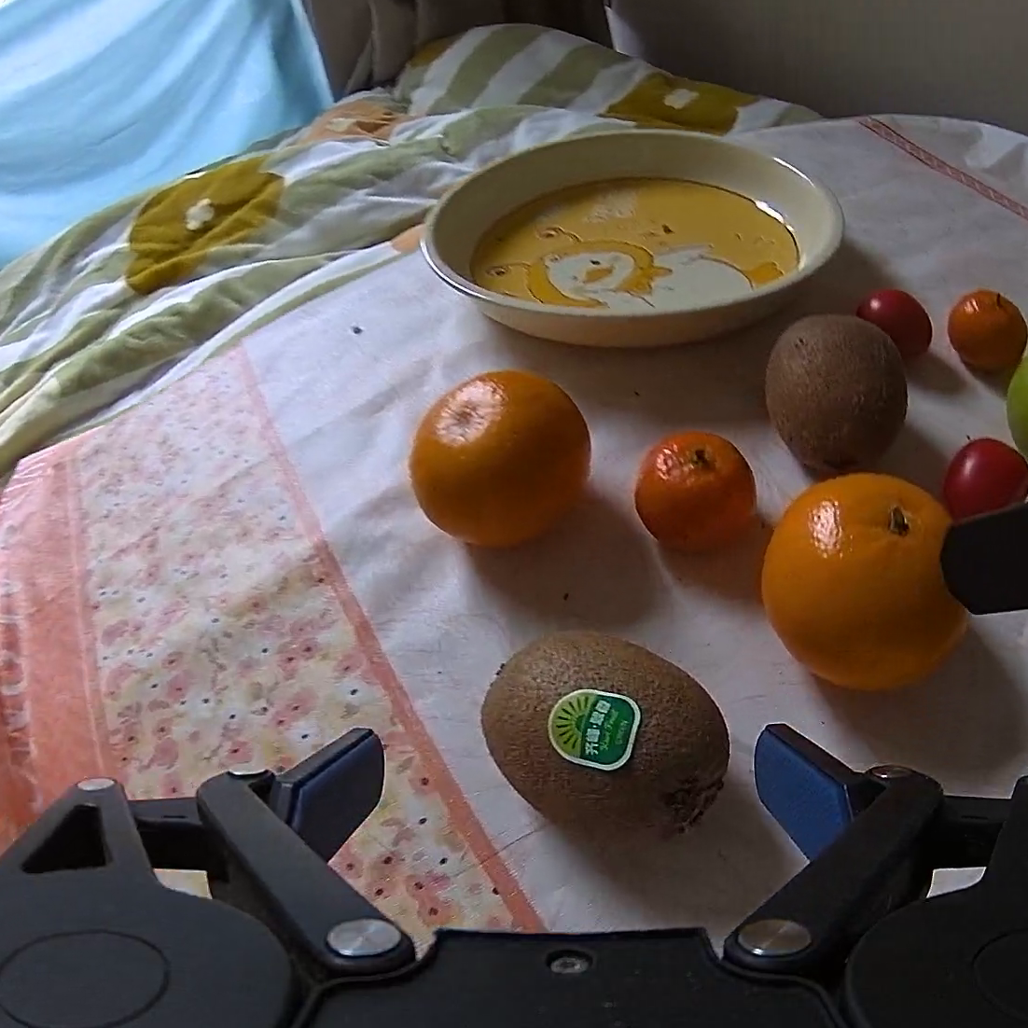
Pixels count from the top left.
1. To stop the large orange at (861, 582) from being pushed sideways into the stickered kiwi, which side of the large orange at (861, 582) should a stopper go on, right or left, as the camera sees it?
left
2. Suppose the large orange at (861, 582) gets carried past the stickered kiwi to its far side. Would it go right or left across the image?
left
